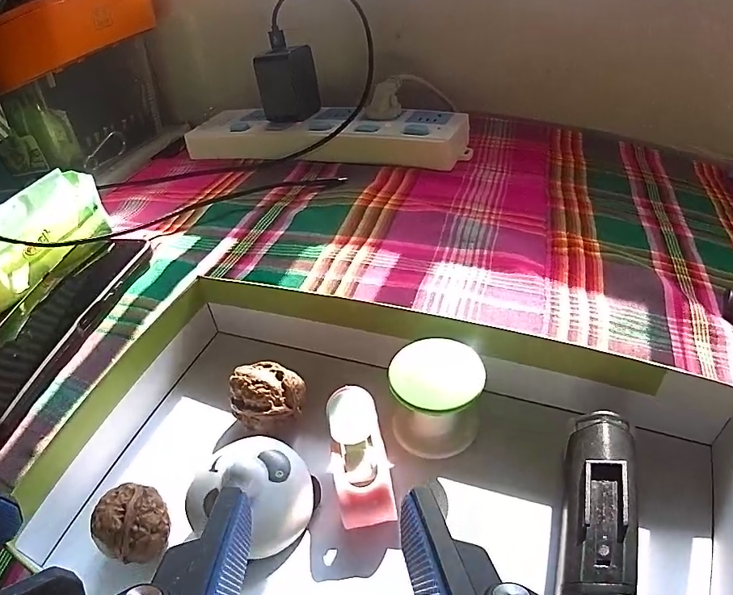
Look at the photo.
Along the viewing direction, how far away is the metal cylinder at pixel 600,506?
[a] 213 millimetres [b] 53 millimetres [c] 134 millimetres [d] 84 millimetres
[c] 134 millimetres

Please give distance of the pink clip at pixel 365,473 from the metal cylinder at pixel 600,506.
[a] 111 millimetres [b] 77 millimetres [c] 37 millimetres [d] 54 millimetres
[b] 77 millimetres

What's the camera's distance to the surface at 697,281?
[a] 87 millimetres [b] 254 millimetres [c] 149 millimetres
[b] 254 millimetres

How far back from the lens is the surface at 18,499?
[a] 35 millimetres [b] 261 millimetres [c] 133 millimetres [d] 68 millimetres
[c] 133 millimetres

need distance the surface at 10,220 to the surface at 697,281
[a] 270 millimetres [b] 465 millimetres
[b] 465 millimetres

